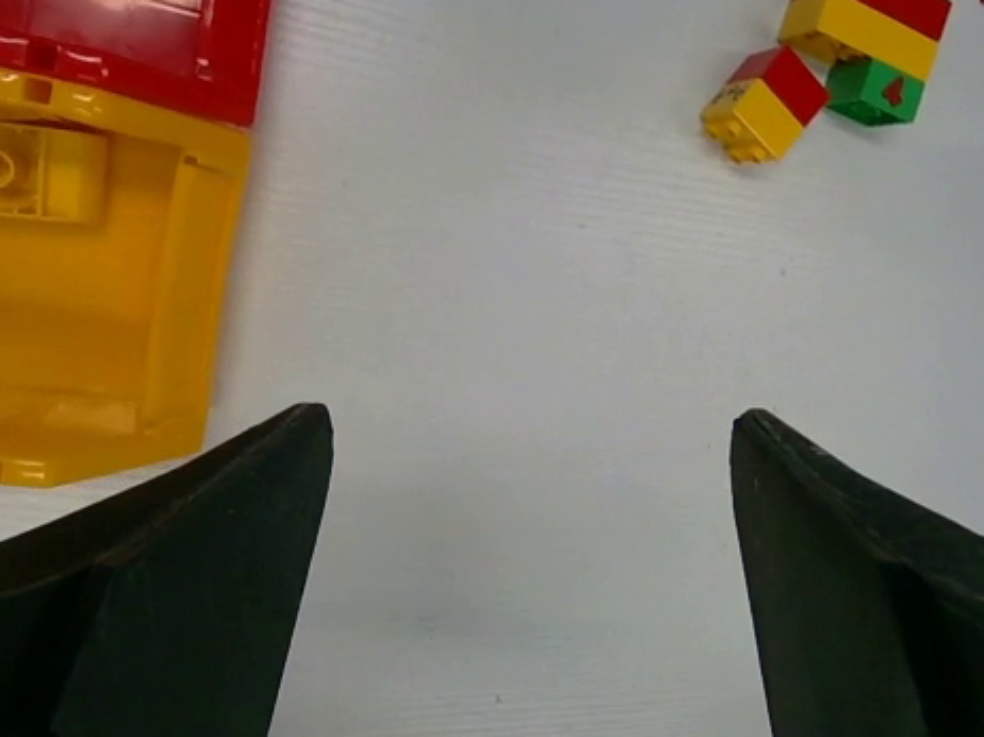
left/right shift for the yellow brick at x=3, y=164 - Left: 18.3 cm.
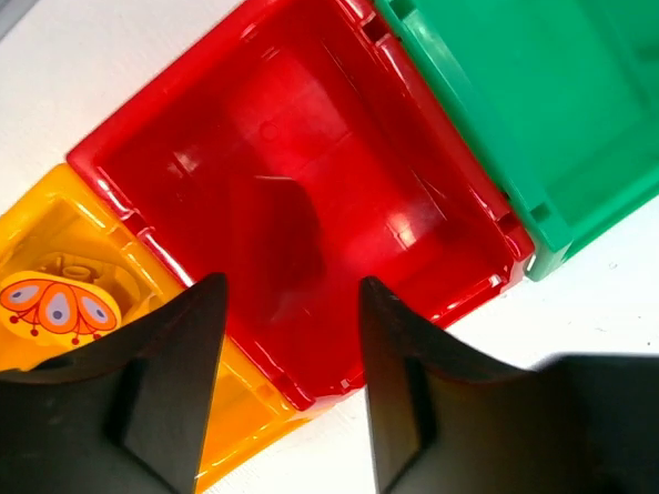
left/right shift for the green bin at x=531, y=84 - Right: 12.2 cm.
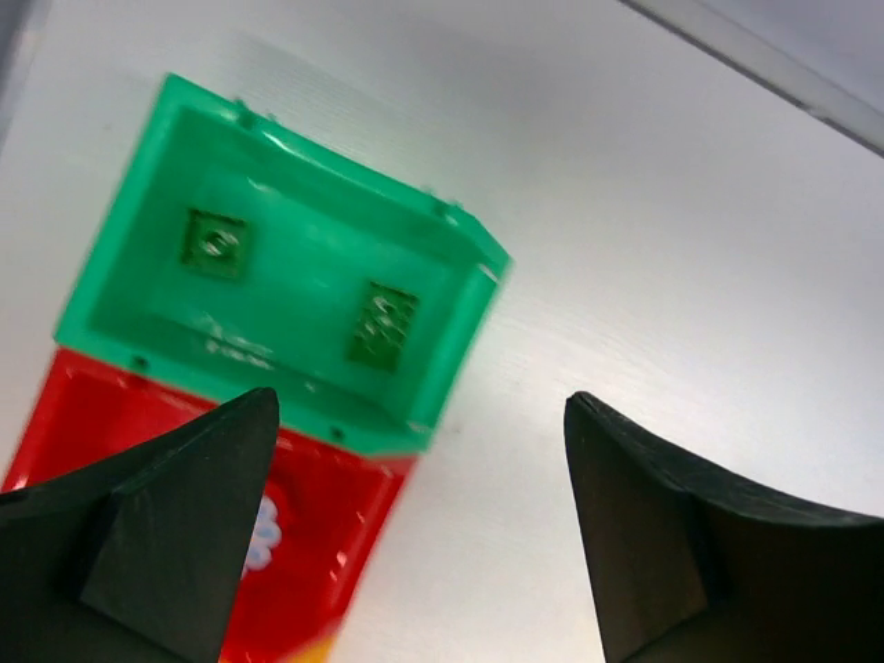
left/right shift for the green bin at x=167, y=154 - Left: 10.9 cm.
